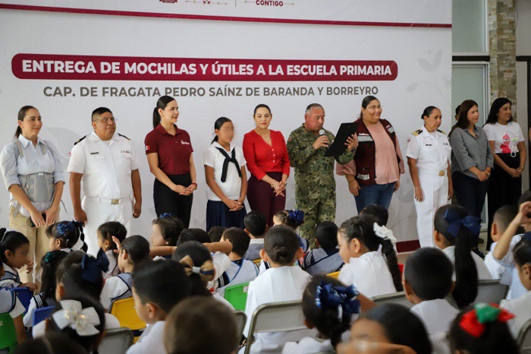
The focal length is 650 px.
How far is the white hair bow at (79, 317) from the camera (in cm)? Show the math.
Edge pixels: (52, 315), (99, 331)
Real size: about 14.7 cm
Size in the image = sqrt((99 - 52)^2 + (331 - 315)^2) = 50 px
Depth = focal length * real size / size in the image = 650 * 14.7 / 50 = 191.1 cm
